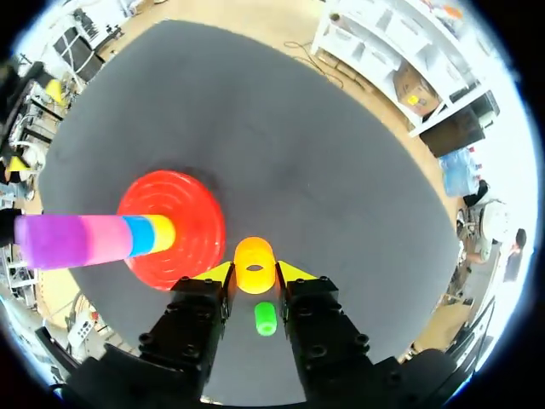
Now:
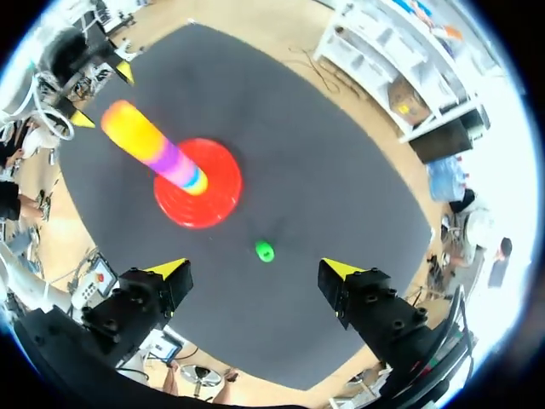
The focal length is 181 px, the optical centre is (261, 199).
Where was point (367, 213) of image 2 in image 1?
[397, 244]
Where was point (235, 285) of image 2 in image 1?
[232, 346]
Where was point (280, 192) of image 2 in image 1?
[282, 236]
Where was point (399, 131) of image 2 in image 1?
[409, 124]
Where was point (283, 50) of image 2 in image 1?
[277, 46]
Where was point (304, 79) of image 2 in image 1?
[304, 68]
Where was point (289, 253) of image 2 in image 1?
hidden
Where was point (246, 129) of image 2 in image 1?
[228, 146]
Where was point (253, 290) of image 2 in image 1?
[254, 349]
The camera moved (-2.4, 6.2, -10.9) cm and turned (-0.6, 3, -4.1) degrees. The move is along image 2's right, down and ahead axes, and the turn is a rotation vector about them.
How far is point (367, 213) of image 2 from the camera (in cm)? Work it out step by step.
Same point in image 1: (397, 244)
Lens distortion: too large to triangulate
Depth ≈ 37.0 cm
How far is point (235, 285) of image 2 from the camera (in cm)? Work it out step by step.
Same point in image 1: (232, 346)
Lens distortion: too large to triangulate
Depth ≈ 32.6 cm
